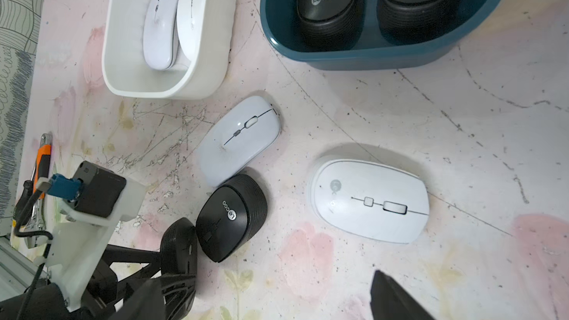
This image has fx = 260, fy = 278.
Question: how far left right up down to get on the rounder white mouse at (190, 15)
Reply in plain English.
Answer: Translate 9.0 cm left and 7.7 cm up.

Question: Say the depth of the slim white mouse at (247, 130). Reply in plain English.
Answer: Its depth is about 26.8 cm.

Question: How should I move, left or right, to get my gripper in line with the slim white mouse at (247, 130)? Reply in plain English.
Answer: That's left.

Question: From the fingertips, how far forward (along the gripper axis) is the rounder white mouse at (190, 15)? Reply in plain English.
Answer: 27.1 cm forward.

